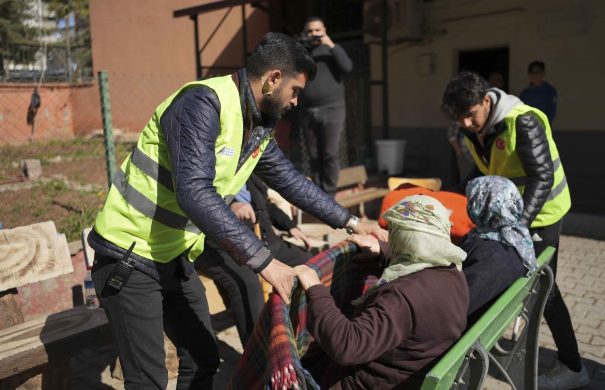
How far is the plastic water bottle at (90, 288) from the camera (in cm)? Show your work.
Edge pixels: (87, 270), (96, 308)
Physical span ~ 27.4 cm
Span in the image = sqrt((96 - 87)**2 + (308 - 270)**2) = 39 px
Focal length ~ 540 px
Distance from the camera = focal length * physical span / span in the image = 540 * 27.4 / 39 = 379.4 cm
